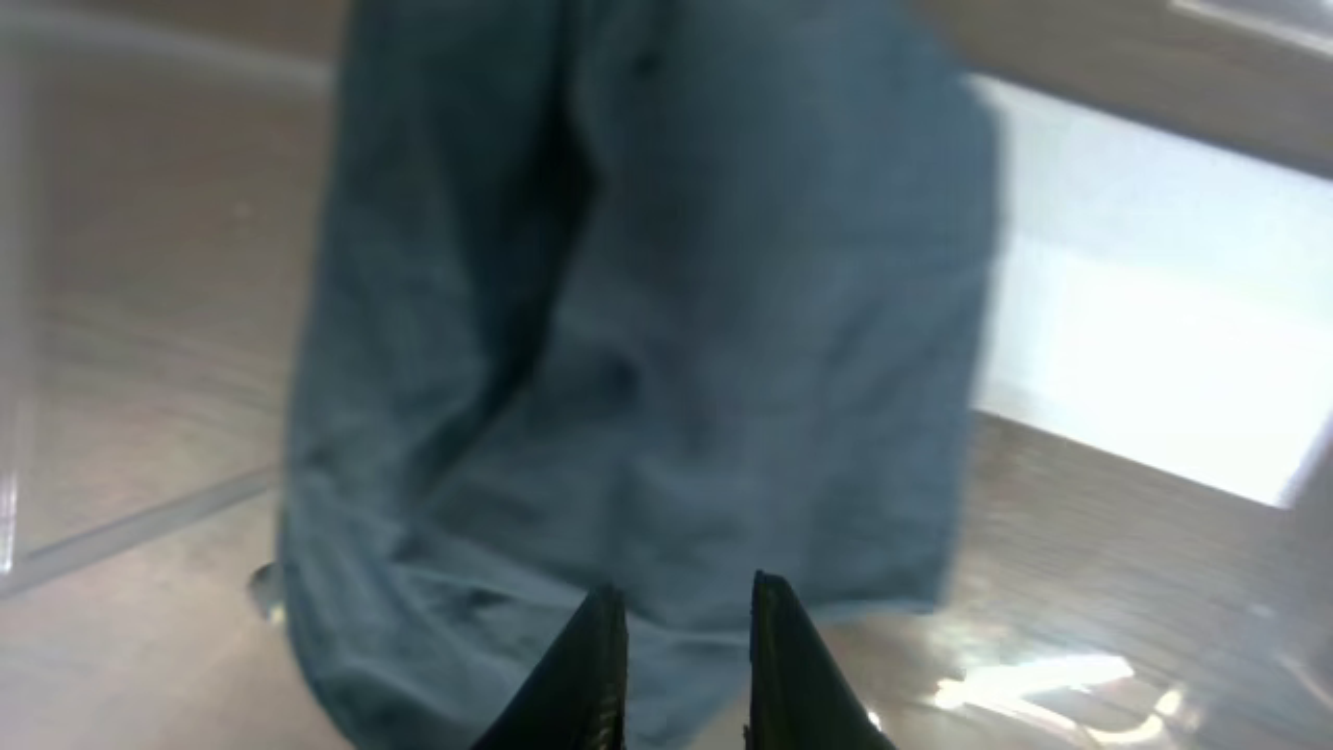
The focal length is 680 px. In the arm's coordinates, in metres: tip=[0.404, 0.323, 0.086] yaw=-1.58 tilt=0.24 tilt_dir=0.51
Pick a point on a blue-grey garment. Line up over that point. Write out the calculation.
Blue-grey garment: pixel (640, 346)
Where the gripper would land: (703, 429)
Offset right in the picture ≈ -0.010 m
Offset up in the picture ≈ 0.031 m
Picture right, in the arm's axes = (cos(yaw), sin(yaw)) = (cos(-1.58), sin(-1.58)) = (-0.009, -1.000)
Picture up, in the arm's axes = (-sin(yaw), cos(yaw)) = (1.000, -0.009)
Move = offset right × picture right + offset up × picture up = -0.010 × (-0.009, -1.000) + 0.031 × (1.000, -0.009) = (0.031, 0.010) m
New position = tip + move = (0.404, 0.323) + (0.031, 0.010) = (0.435, 0.333) m
Length of the move = √(0.031² + 0.010²) = 0.033 m
Lined up to begin with (within 0.02 m)? 0.033 ≥ 0.02, so no
